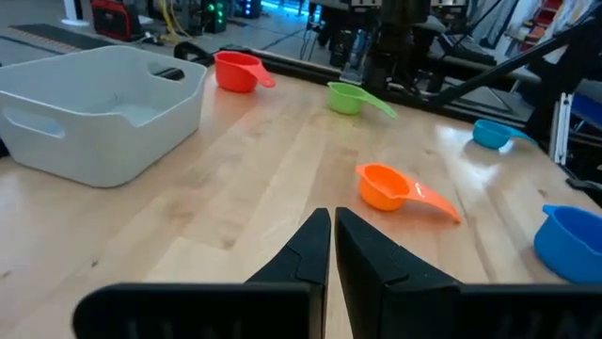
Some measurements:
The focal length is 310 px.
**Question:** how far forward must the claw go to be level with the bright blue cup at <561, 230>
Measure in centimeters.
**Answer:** 16.4 cm.

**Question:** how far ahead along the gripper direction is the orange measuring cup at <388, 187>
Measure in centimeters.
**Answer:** 23.6 cm.

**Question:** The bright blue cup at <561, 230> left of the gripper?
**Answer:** Nope.

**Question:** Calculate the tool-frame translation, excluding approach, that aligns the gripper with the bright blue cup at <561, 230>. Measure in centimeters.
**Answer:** 24.3 cm to the right; 9.9 cm down.

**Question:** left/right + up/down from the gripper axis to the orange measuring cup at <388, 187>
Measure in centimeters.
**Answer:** 8.9 cm to the right; 8.4 cm down.

